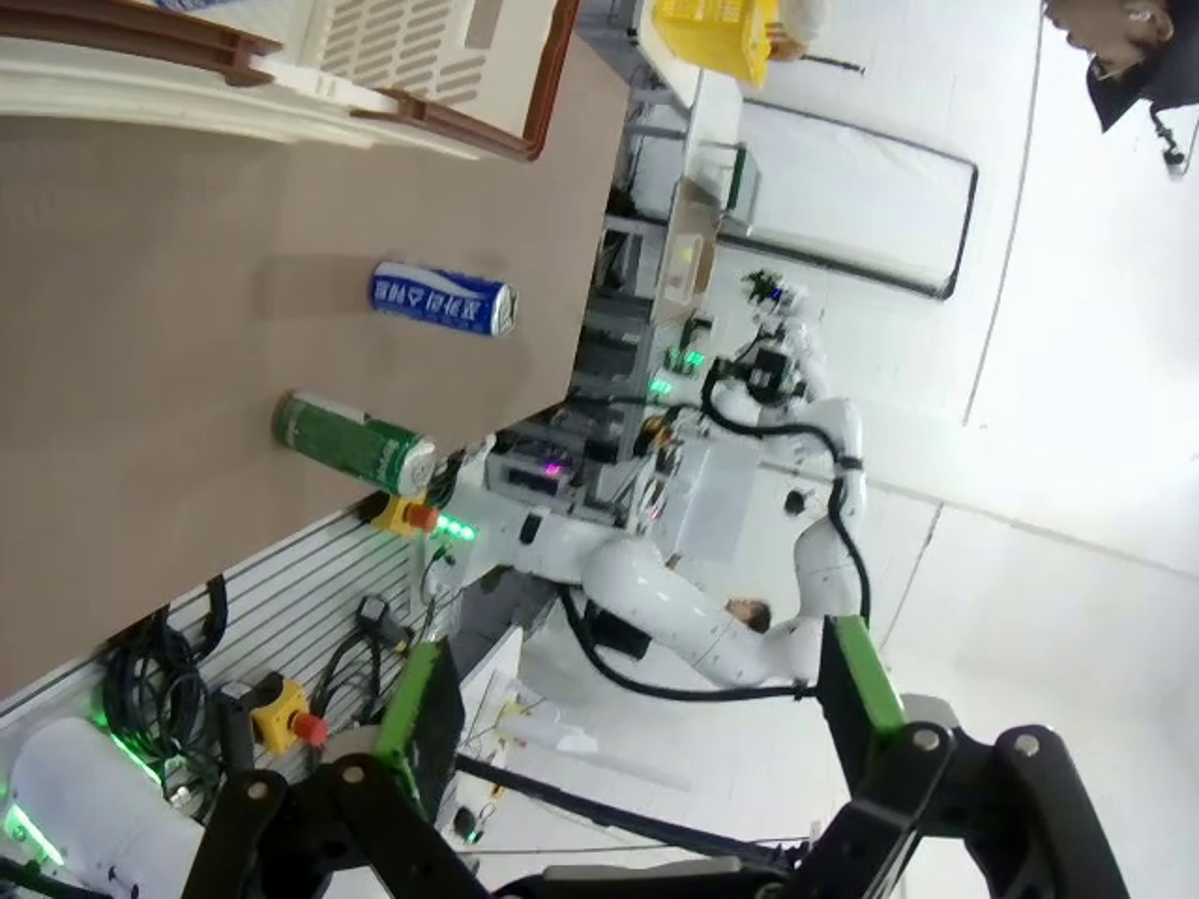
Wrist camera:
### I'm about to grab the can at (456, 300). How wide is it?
About 4.6 centimeters

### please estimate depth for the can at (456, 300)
About 57.0 centimeters

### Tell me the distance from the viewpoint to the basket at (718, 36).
About 112.9 centimeters

